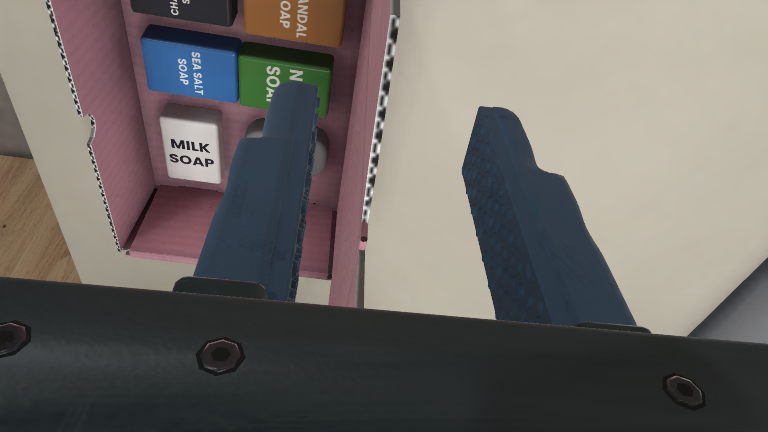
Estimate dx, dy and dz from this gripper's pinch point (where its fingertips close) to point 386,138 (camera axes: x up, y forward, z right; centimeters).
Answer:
(3.8, 30.5, -0.1)

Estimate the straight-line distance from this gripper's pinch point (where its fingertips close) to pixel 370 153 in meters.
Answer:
0.034

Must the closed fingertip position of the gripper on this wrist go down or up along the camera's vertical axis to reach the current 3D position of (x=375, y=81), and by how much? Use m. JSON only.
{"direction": "up", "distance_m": 0.023}

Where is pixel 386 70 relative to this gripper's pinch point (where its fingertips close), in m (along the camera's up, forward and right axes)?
(0.020, 0.021, -0.002)

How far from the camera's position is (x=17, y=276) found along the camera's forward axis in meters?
1.305

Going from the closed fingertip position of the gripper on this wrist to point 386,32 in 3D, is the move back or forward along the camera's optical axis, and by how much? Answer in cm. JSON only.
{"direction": "forward", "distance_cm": 2.0}

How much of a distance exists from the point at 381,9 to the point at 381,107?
1.93 inches

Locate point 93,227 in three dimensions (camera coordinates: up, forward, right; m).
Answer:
(-0.011, 0.547, -0.271)

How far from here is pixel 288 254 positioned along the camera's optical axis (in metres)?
0.093

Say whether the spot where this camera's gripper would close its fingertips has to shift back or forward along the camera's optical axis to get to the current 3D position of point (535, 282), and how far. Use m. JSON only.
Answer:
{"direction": "back", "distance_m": 0.053}

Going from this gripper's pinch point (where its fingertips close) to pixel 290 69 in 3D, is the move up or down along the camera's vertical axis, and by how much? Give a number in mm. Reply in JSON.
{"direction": "up", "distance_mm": 74}

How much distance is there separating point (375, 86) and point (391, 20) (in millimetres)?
31

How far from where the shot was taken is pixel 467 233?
1.757 feet

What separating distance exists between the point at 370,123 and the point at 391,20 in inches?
1.60

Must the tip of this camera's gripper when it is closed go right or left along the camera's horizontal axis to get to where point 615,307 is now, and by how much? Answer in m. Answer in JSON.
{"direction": "right", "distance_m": 0.034}

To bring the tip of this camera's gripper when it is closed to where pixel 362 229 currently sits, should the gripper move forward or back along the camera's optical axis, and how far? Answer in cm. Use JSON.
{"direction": "forward", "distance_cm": 4.3}

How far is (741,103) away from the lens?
42.2 cm

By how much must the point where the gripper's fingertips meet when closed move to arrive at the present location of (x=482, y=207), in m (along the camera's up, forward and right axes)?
(-0.020, -0.017, 0.020)

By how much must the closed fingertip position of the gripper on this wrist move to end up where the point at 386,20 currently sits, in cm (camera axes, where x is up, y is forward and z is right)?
(3.6, 2.5, -0.2)

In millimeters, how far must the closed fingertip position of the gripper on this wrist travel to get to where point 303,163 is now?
43
